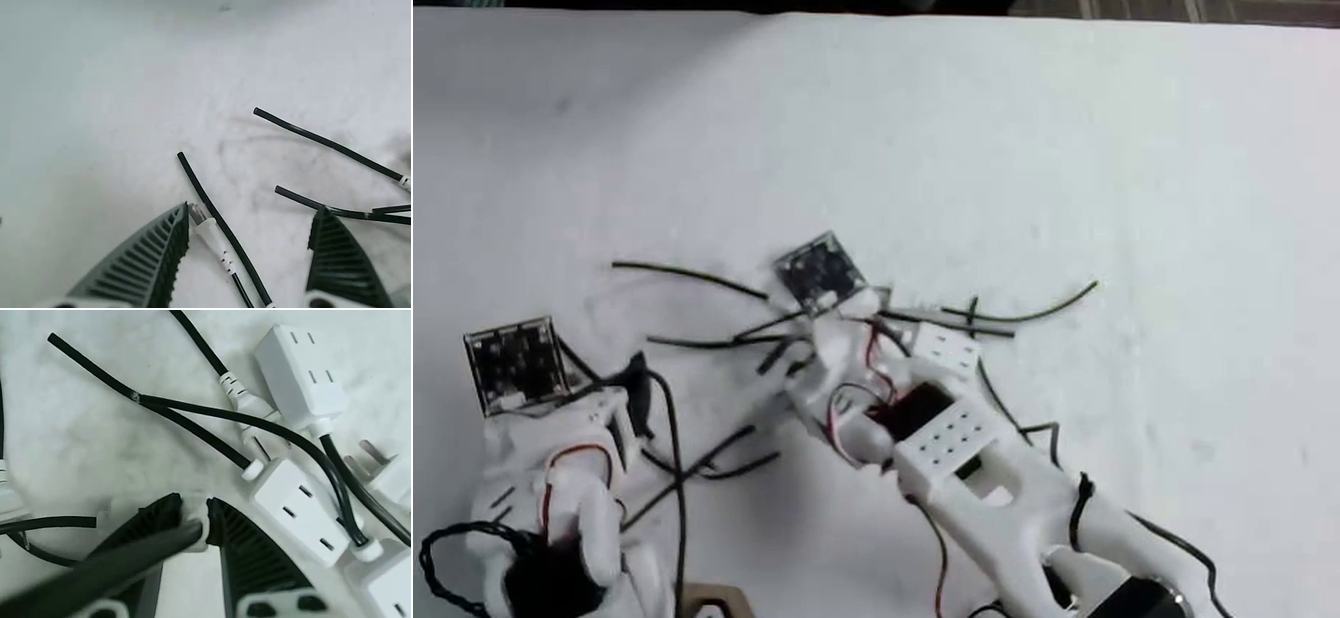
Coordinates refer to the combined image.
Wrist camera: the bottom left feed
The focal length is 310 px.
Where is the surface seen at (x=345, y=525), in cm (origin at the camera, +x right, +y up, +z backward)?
(6.1, -2.7, -13.5)

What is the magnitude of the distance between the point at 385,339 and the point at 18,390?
0.207 m

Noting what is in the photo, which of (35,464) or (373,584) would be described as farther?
(35,464)

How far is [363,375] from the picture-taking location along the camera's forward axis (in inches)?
6.65

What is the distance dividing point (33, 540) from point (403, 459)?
195mm

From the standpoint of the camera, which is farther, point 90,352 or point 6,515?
point 90,352

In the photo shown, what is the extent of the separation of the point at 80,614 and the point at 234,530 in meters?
0.058

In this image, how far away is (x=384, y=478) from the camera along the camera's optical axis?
0.483 ft

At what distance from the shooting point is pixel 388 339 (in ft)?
0.562

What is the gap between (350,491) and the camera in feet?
0.514

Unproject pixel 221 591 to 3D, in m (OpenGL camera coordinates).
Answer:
(0.008, -0.064, -0.156)

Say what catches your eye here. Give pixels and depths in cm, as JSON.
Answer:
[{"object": "white plug", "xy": [204, 511], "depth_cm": 12.5}, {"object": "loose two-prong plug", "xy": [254, 408], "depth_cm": 15.9}, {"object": "outlet block", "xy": [301, 508], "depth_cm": 13.7}]

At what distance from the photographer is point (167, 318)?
18.1 cm

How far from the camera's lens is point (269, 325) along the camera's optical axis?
17.7 centimetres

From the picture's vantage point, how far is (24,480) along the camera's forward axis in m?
0.170

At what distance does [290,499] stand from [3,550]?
5.86 inches

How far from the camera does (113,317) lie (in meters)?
0.183

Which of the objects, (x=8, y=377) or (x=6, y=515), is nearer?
(x=6, y=515)
